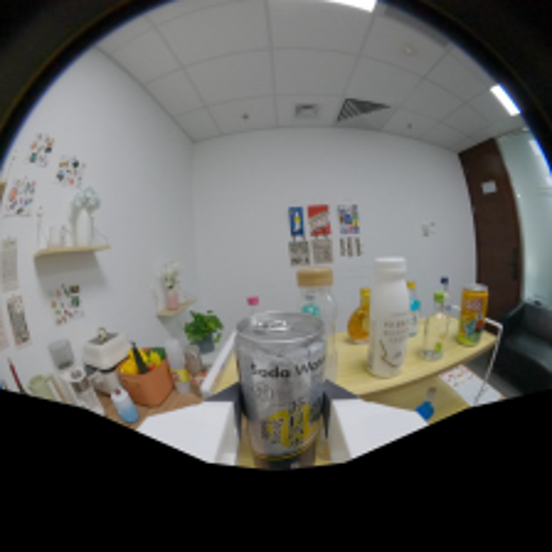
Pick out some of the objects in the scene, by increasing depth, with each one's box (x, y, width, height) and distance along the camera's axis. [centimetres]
clear glass bottle: [296, 266, 42, 116]; 21.3 cm
white plastic bottle: [367, 256, 45, 121]; 21.4 cm
clear glass bottle: [421, 291, 27, 69]; 22.3 cm
clear glass bottle: [407, 281, 14, 57]; 31.5 cm
yellow liquid bottle: [347, 288, 23, 55]; 33.3 cm
brown basket: [116, 360, 59, 47]; 56.3 cm
white plastic bottle: [165, 340, 25, 54]; 66.4 cm
green potted plant: [185, 310, 39, 42]; 138.0 cm

